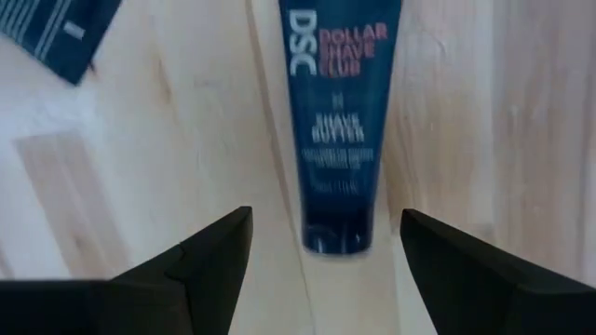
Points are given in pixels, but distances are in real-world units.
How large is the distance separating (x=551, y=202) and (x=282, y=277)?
0.407 feet

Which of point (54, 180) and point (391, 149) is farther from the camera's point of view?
point (54, 180)

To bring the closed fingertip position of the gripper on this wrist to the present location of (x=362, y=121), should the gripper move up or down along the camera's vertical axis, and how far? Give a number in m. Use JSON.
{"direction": "up", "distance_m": 0.036}

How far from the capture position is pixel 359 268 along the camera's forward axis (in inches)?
5.71

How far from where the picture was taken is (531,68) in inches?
4.42

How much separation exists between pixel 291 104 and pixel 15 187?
157mm

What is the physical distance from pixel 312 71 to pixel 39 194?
0.16 meters

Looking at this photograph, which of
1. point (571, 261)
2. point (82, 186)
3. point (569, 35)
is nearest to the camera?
point (569, 35)

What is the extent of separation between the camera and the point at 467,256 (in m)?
0.07

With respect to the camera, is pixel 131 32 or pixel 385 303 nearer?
pixel 131 32

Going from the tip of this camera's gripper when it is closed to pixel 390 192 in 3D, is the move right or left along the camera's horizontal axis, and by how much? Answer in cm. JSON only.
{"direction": "right", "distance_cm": 3.0}

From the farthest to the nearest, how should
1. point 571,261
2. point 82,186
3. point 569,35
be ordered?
point 82,186 → point 571,261 → point 569,35

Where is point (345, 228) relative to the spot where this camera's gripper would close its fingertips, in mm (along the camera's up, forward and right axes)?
(-4, 3, 7)

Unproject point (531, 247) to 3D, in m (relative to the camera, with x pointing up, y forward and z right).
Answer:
(-0.035, 0.131, 0.103)

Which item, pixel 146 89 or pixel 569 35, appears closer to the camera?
pixel 569 35

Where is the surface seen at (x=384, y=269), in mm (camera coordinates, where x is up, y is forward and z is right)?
(-48, 143, 41)

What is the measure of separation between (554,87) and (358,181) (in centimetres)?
8.3

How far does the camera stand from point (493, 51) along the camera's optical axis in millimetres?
112

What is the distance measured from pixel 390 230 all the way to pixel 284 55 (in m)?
0.09

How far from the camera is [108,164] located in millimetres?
147

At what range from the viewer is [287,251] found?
14.8cm

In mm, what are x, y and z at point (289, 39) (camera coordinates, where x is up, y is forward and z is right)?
(48, 111, -3)

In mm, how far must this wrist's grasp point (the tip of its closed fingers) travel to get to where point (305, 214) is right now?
10

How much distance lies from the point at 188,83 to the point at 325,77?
6.2 centimetres

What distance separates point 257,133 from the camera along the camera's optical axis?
133mm

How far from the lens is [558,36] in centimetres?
10.8

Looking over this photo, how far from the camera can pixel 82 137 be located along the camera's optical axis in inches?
5.70
